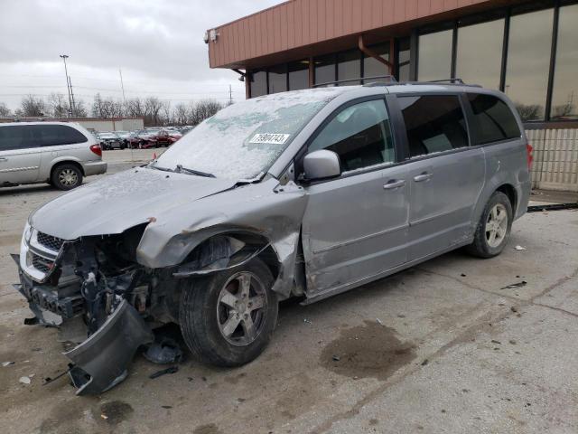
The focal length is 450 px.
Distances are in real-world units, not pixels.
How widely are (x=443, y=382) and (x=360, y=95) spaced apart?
2.24 m

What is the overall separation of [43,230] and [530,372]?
10.8ft

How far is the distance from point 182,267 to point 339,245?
122 cm

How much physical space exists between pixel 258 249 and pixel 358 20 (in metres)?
10.2

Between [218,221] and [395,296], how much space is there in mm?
2104

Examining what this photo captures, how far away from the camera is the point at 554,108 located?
9.45m

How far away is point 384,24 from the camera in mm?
10953

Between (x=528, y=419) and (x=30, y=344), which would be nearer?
(x=528, y=419)

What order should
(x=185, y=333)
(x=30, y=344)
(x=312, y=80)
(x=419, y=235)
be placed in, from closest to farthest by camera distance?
(x=185, y=333)
(x=30, y=344)
(x=419, y=235)
(x=312, y=80)

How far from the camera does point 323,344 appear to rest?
332 cm

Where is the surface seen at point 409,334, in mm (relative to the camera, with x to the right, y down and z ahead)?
(914, 887, 3422)

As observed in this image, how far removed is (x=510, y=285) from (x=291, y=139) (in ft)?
8.66

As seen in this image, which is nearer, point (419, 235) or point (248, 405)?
point (248, 405)

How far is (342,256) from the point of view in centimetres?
347

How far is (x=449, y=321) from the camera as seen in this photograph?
3.60m

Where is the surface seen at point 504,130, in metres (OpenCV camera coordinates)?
(2.38, -0.95, 4.99)

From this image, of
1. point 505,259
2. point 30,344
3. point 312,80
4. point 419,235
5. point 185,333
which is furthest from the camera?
point 312,80

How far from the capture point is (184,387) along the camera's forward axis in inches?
112

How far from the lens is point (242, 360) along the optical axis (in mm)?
3018

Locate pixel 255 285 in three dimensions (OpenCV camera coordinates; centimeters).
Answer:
(-23, 46, 308)

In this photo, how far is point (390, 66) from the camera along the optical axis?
1246 cm

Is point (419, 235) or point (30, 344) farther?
point (419, 235)

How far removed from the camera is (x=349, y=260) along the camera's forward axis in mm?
3525
